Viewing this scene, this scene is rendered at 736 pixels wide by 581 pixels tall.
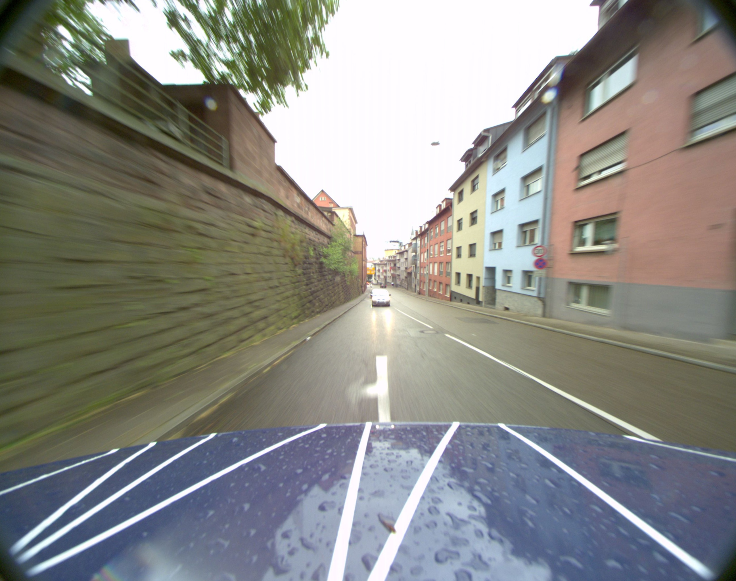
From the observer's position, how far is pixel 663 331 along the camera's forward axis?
771 cm

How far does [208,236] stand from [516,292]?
16.0 meters

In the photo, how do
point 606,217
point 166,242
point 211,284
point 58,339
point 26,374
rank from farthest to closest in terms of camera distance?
point 606,217
point 211,284
point 166,242
point 58,339
point 26,374

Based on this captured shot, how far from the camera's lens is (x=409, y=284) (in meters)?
71.7

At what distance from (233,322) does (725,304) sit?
39.8ft

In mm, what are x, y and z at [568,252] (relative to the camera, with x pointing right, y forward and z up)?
(8974, 11677, 1871)

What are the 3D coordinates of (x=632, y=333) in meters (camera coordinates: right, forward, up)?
(8.83, 8.68, -1.35)

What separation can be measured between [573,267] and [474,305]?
38.2 feet

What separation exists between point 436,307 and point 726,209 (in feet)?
54.0

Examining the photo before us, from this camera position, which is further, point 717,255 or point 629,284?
point 629,284

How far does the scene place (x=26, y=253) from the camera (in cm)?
278

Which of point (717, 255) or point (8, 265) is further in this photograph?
point (717, 255)

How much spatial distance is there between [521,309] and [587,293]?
4641 mm

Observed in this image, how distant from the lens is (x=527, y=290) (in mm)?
14582

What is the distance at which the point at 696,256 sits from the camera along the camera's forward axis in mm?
6928

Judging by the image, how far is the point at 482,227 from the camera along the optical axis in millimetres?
20902

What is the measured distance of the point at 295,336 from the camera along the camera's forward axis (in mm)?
8764

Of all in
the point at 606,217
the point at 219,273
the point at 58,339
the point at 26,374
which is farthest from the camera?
the point at 606,217

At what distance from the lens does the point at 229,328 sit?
6.06 m

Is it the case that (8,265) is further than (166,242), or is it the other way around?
(166,242)

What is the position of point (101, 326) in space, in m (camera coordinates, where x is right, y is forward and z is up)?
(-3.46, 3.34, -0.43)

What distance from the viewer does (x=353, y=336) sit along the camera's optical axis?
30.3 ft

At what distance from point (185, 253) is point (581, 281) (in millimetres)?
13768
